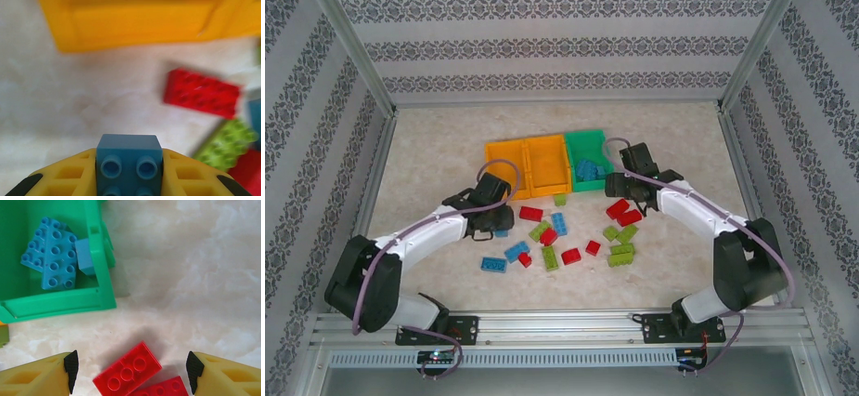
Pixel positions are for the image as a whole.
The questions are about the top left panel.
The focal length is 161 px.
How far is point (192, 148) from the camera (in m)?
0.157
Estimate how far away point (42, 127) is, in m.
0.134
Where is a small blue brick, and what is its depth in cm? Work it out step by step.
Position in the image: (128, 149)
Edges: (95, 164), (162, 164)
Size in pixels = 162 − 95 = 67 px
Physical size ≈ 3.0 cm
Depth = focal length × physical size / size in pixels = 161 × 3.0 / 67 = 7.2 cm
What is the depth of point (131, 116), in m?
0.146
